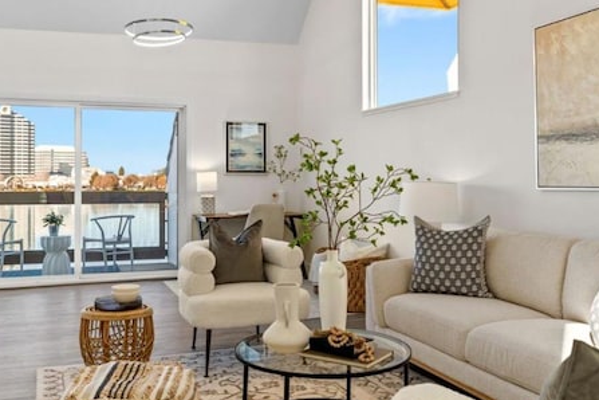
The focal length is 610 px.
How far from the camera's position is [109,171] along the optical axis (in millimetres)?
7155

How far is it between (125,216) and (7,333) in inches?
107

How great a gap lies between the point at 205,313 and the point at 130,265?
12.7ft

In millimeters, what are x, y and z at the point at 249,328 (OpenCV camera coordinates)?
(-392, 1007, 4842)

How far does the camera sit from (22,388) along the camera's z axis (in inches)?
135

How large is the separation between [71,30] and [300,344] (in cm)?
551

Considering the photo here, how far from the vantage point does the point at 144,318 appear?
135 inches

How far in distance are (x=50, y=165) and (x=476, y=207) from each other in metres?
4.80

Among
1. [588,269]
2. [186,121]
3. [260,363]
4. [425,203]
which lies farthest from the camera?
[186,121]

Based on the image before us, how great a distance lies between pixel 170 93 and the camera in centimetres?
727

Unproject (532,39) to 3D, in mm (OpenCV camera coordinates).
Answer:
(1490, -1026, 3988)

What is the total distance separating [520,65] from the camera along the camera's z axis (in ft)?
13.4

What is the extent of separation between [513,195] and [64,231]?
16.4 feet

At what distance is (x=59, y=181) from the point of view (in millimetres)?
6946

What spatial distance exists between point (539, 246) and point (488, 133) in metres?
1.15

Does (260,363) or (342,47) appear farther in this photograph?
(342,47)

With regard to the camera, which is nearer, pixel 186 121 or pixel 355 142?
pixel 355 142

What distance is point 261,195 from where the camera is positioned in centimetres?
769

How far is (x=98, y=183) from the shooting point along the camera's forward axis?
7105 millimetres

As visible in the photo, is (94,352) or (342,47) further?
(342,47)

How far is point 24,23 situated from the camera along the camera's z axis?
6.57m

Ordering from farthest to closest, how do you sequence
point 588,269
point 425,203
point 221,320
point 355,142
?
1. point 355,142
2. point 425,203
3. point 221,320
4. point 588,269

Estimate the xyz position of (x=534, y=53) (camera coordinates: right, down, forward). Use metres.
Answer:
(1.49, -0.93, 3.96)
